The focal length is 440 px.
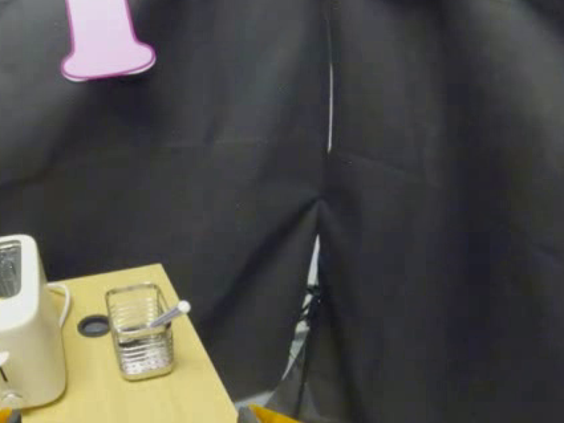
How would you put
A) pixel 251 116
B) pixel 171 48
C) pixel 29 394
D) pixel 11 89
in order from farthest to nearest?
pixel 251 116 > pixel 171 48 > pixel 11 89 > pixel 29 394

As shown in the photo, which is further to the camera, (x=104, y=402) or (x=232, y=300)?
(x=232, y=300)

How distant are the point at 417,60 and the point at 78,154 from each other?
0.650m

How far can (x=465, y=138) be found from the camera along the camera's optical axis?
0.657 metres

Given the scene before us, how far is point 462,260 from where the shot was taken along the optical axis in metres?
0.713

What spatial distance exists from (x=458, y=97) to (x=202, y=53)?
1.583 feet

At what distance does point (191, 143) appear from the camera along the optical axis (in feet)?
2.715

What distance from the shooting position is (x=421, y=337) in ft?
2.702

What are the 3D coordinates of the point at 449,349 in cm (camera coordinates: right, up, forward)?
(35.3, -27.9, 75.8)

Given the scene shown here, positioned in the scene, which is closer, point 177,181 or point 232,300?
point 177,181

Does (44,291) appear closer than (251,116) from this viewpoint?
Yes

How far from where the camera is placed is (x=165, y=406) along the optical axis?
1.487 feet

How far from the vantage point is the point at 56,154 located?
0.687 m

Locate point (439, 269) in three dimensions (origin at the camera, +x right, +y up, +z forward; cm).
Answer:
(30.7, -11.0, 76.3)

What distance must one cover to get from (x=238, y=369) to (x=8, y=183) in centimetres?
89.0

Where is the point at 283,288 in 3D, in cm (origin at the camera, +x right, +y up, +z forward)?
(0.9, -22.8, 112.4)

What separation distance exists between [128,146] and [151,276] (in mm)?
283

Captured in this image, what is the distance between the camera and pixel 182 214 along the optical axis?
0.869 meters

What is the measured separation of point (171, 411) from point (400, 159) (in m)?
0.627

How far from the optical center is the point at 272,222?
0.988 metres

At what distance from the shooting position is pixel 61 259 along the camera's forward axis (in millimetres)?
756

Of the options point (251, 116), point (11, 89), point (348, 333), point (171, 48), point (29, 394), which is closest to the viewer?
point (29, 394)

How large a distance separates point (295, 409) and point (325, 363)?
0.962ft
